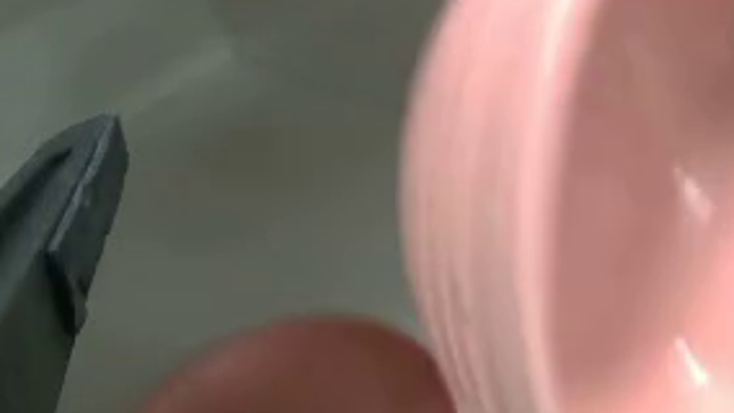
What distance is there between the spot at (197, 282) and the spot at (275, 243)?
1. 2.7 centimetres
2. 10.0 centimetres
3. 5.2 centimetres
3. 5.2 centimetres
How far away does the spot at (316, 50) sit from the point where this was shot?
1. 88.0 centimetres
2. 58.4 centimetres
2. 58.4 centimetres
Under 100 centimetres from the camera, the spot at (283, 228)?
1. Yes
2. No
1. Yes
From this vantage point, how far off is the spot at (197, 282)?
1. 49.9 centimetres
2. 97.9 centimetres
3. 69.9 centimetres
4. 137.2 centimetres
1. 49.9 centimetres
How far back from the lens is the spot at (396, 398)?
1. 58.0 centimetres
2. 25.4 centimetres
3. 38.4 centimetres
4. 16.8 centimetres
3. 38.4 centimetres
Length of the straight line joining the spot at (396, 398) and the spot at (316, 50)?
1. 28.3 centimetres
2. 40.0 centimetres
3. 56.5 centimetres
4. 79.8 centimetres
1. 28.3 centimetres
